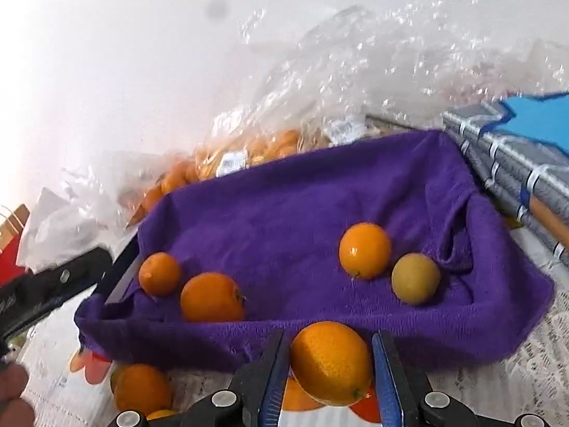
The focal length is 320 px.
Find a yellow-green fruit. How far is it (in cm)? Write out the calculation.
Position in the image: (416, 277)
Endpoints: (403, 301), (426, 256)
Span in the image = sqrt((426 - 403)**2 + (301 - 256)**2) = 51 px
True span ~ 2.7 cm
Depth = focal length * true span / span in the image = 320 * 2.7 / 51 = 16.9 cm
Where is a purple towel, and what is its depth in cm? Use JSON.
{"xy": [268, 225], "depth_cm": 29.1}
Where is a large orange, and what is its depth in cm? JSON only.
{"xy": [331, 364], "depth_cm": 10.8}
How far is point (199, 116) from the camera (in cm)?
46.1
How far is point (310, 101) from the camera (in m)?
0.376
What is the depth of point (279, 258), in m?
0.247
